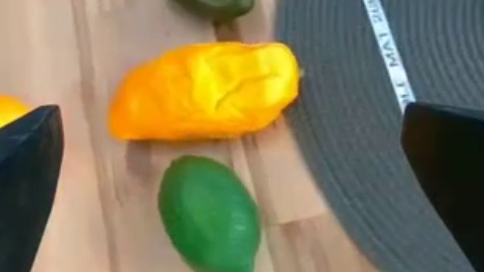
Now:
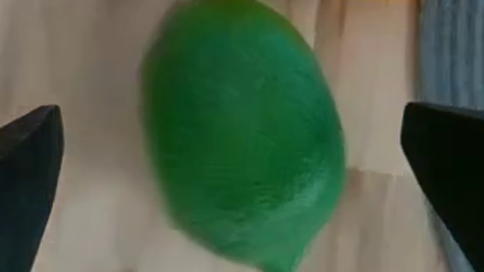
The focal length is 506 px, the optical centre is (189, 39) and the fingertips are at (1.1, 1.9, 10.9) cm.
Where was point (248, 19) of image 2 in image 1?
[189, 165]
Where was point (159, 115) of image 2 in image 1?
[169, 219]
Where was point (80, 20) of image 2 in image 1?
[134, 196]
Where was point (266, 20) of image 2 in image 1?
[197, 162]
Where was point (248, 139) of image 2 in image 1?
[204, 212]
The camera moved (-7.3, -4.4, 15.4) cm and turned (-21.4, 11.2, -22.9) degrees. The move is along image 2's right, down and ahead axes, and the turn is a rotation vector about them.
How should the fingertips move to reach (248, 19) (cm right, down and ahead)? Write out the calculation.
In image 1: (189, 165)
Lens distortion: small
Without the rotation = (189, 165) rotated by (21.4, -11.2, 22.9) degrees = (79, -52)
Shift in x = 79 − 248 = -169 px
Pixels from centre = 79 − 189 = -110 px
Depth = (focal length × move right − pixels from centre × move ahead) / shift = (506 × (-7.3) − (-110) × 15.4) / (-169) = (-3693.8 − (-1694)) / (-169) = -1999.8 / (-169) = 11.8 cm
Right of the camera = (x − centre x) × depth / focal length = (248 − 189) × 11.8 / 506 = 1.4 cm
Down from the camera = (y − centre y) × depth / focal length = (19 − 39) × 11.8 / 506 = -0.5 cm
From the fingertips = (right, down, depth) − fingertips = (1.4, -0.5, 11.8) − (1.1, 1.9, 10.9) = (0.3, -2.4, 0.9) cm
Would closing now pinch that exact spot? no
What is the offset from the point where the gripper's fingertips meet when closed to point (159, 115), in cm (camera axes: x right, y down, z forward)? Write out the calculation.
In image 1: (169, 219)
Lens distortion: small
Without the rotation = (169, 219) rotated by (21.4, -11.2, 22.9) degrees = (42, -11)
Shift in y = -11 − 115 = -126 px
Pixels from centre = -11 − 39 = -50 px
Depth = (focal length × move down − pixels from centre × move ahead) / shift = (506 × (-4.4) − (-50) × 15.4) / (-126) = (-2226.4 − (-770)) / (-126) = -1456.4 / (-126) = 11.6 cm
Right of the camera = (x − centre x) × depth / focal length = (159 − 189) × 11.6 / 506 = -0.7 cm
Down from the camera = (y − centre y) × depth / focal length = (115 − 39) × 11.6 / 506 = 1.7 cm
From the fingertips = (right, down, depth) − fingertips = (-0.7, 1.7, 11.6) − (1.1, 1.9, 10.9) = (-1.8, -0.2, 0.7) cm
Would closing now pinch that exact spot? maybe
